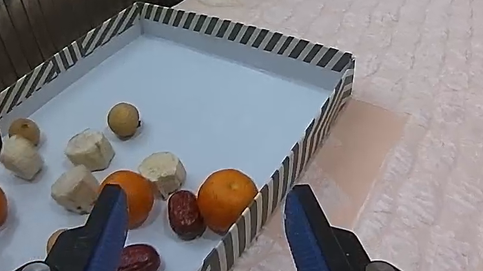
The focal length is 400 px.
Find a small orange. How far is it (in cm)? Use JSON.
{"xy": [227, 191], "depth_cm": 20.3}
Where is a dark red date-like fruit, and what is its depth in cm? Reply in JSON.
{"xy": [141, 261], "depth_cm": 19.1}
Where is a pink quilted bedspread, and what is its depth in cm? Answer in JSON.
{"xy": [456, 179], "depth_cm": 21.3}
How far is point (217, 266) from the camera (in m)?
0.179
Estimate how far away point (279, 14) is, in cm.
40.5
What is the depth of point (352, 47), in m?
0.342
